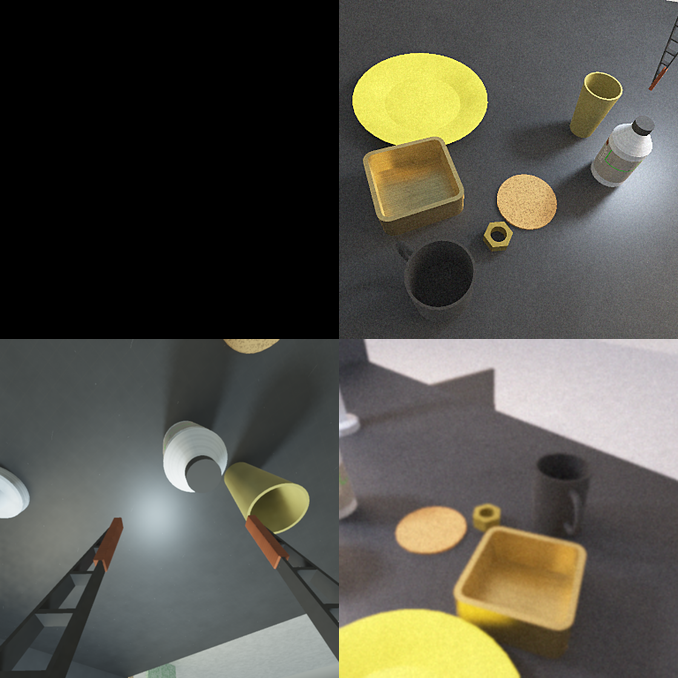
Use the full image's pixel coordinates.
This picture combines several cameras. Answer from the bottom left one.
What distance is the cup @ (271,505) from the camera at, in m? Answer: 0.236
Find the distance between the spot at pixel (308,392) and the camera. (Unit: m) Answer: 0.230
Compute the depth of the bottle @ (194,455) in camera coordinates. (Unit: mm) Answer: 150
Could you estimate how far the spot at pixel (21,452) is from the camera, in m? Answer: 0.256
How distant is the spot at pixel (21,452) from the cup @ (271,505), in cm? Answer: 37.7
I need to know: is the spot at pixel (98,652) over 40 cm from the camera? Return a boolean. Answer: True
